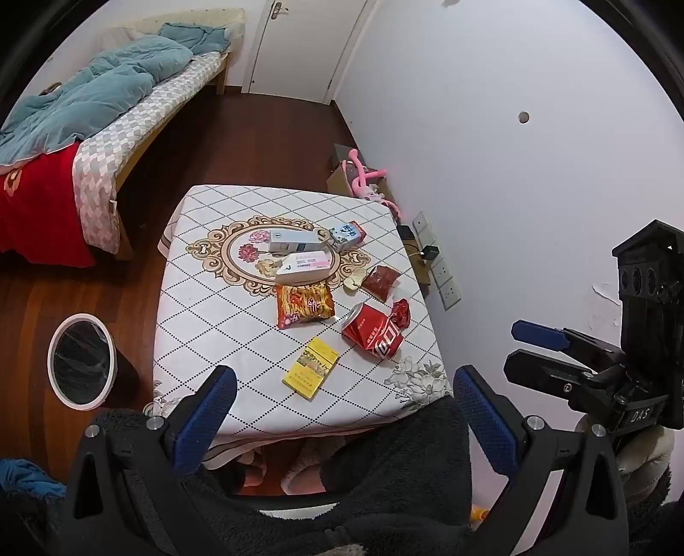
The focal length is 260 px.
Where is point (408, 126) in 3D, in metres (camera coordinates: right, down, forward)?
(0.329, -0.845, 1.133)

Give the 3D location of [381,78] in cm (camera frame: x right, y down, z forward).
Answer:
(25.1, -144.7, 133.9)

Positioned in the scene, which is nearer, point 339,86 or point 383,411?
point 383,411

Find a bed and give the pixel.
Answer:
[128, 103]

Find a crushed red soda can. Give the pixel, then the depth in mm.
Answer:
(373, 332), 460 mm

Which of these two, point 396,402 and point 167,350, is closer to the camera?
point 167,350

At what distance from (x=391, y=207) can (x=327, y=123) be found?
1.366 m

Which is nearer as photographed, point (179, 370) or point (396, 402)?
point (179, 370)

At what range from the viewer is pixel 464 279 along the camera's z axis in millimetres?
867

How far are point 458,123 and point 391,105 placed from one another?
634 mm

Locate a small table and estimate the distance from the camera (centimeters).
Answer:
(205, 300), 42.2 centimeters

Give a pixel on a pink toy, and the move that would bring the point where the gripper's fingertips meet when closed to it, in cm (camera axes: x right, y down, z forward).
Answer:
(364, 175), offset (10.0, -62.6, 112.8)

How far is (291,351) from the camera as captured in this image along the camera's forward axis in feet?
1.420

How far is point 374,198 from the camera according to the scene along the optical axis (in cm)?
111.0

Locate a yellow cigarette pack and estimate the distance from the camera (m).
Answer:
(311, 368), 0.418 m

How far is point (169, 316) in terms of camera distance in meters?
0.380

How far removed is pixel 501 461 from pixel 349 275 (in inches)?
20.02

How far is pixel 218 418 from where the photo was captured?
0.293 feet

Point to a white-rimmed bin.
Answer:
(81, 359)

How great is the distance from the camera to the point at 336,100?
82.66 inches

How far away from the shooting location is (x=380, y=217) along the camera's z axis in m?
0.712

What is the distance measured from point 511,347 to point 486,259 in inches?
11.77

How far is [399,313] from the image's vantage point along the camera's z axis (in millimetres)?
512
